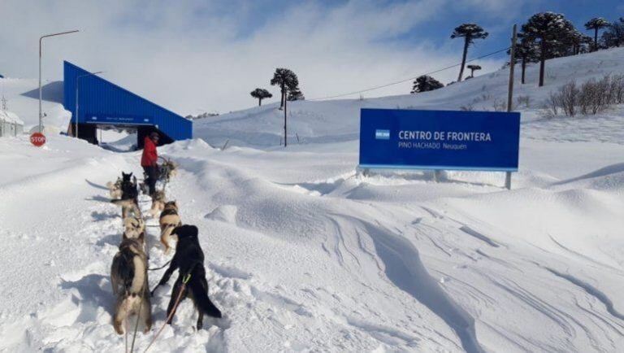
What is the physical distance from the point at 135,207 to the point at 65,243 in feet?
6.04

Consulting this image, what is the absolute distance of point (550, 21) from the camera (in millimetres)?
39875

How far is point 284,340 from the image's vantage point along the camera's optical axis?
3447 mm

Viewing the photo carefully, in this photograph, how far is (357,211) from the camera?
22.7ft

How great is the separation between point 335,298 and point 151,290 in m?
1.90

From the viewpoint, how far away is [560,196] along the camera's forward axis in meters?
8.31

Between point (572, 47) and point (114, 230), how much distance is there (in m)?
75.5

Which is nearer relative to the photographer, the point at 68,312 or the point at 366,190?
the point at 68,312

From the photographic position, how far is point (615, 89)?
28297mm

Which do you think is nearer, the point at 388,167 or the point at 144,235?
the point at 144,235

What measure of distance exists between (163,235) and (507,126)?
28.7 feet

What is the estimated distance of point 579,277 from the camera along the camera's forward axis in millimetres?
4734

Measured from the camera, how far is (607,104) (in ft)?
85.6

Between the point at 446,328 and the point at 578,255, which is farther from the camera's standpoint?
the point at 578,255

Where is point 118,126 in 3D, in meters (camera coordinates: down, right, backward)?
(-4.45, -17.25, -36.81)

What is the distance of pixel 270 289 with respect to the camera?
173 inches

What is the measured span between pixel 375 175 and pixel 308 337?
7.83m

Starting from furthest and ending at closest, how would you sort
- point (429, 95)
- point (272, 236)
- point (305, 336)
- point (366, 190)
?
point (429, 95) → point (366, 190) → point (272, 236) → point (305, 336)

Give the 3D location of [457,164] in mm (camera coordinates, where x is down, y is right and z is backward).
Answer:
(-301, 3722, -10555)

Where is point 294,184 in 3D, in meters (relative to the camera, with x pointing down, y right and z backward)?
(0.20, -0.46, -10.85)

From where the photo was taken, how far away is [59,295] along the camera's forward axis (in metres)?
3.71

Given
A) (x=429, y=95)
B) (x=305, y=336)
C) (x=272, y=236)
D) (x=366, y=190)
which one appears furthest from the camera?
(x=429, y=95)

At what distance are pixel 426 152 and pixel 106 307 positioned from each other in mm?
8514
